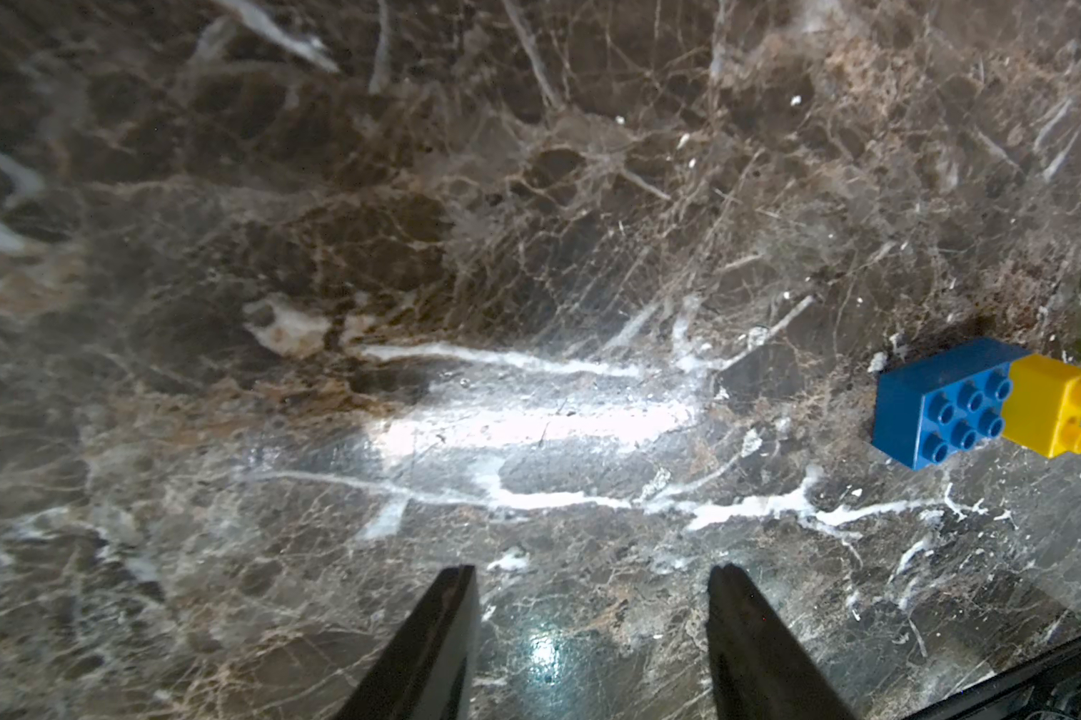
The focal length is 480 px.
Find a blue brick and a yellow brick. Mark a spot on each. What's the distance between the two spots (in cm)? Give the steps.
Blue brick: at (941, 396), depth: about 18.1 cm
Yellow brick: at (1050, 399), depth: about 18.1 cm
Offset in the image plane: about 4.1 cm
Depth offset = 18.1 - 18.1 = 0.0 cm
Total distance = sqrt(offset in the image plane^2 + depth offset^2) = sqrt(4.1^2 + 0.0^2) = 4.1 cm
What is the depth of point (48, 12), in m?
0.084
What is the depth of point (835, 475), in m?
0.201
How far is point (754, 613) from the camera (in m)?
0.079
